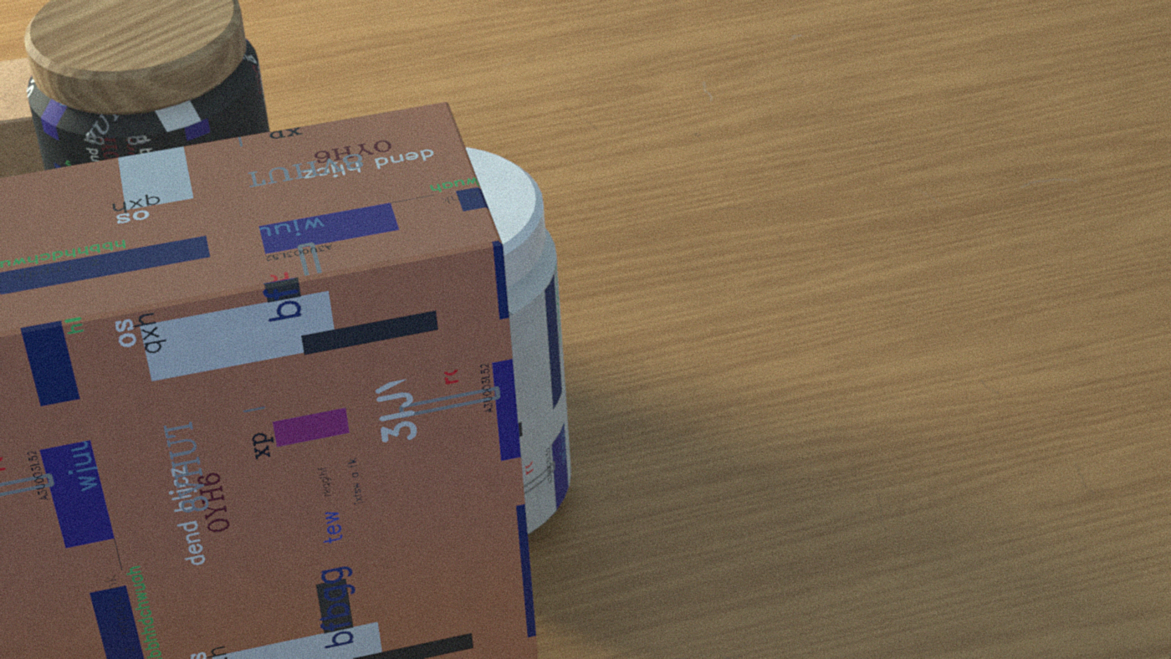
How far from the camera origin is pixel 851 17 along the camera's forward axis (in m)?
0.886

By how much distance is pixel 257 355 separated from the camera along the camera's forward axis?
1.473ft

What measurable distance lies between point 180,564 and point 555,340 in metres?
0.172

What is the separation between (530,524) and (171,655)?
16.9 centimetres

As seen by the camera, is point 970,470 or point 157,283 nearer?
point 157,283

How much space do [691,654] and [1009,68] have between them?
0.337m

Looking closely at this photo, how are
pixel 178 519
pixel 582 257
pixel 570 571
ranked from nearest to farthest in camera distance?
pixel 178 519 < pixel 570 571 < pixel 582 257

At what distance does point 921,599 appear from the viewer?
62.3 cm

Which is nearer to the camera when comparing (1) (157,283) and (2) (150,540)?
(1) (157,283)

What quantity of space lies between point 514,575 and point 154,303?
0.117 metres

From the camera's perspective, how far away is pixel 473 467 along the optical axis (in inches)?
18.97

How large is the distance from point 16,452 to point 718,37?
48.5 cm

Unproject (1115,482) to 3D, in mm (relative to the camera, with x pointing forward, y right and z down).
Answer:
(659, 161, 46)

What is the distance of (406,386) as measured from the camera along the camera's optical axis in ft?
1.521

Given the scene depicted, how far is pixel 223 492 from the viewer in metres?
0.468

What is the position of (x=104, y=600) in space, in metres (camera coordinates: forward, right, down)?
(0.478, -0.106, 0.060)

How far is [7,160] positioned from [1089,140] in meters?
0.394

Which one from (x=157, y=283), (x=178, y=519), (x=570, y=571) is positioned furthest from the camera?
(x=570, y=571)

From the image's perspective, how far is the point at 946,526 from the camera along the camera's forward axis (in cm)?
64.7

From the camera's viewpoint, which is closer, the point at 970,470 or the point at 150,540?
the point at 150,540

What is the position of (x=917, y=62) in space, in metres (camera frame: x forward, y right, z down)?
(0.856, 0.131, -0.106)

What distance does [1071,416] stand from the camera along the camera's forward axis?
0.684 m

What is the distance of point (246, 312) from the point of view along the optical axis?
1.449 ft
